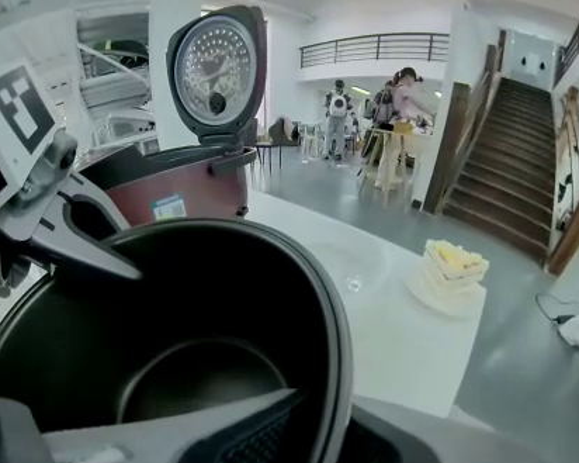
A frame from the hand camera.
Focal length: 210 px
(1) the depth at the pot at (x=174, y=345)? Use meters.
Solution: 0.178m
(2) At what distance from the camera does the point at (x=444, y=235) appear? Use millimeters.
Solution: 1566mm
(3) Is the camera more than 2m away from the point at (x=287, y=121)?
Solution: Yes
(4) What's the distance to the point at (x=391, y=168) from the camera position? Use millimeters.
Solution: 2116mm
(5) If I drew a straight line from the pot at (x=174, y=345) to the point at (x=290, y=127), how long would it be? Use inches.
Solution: 145.1in
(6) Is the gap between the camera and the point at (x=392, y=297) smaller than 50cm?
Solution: Yes
